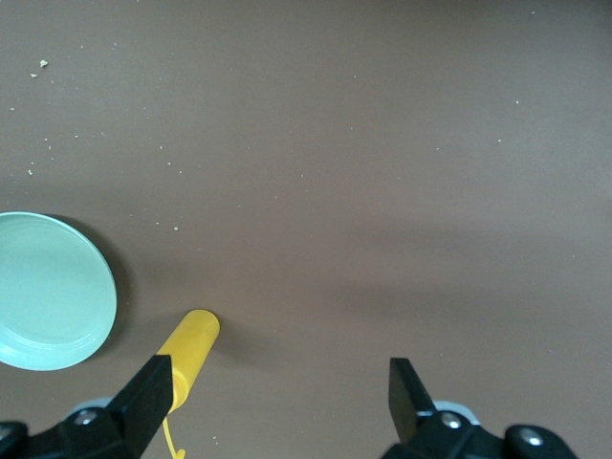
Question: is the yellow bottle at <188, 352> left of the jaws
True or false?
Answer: true

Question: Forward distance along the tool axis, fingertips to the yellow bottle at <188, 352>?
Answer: 20.4 cm more.

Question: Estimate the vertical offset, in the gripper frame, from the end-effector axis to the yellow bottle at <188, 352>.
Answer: It's 8.8 cm down.

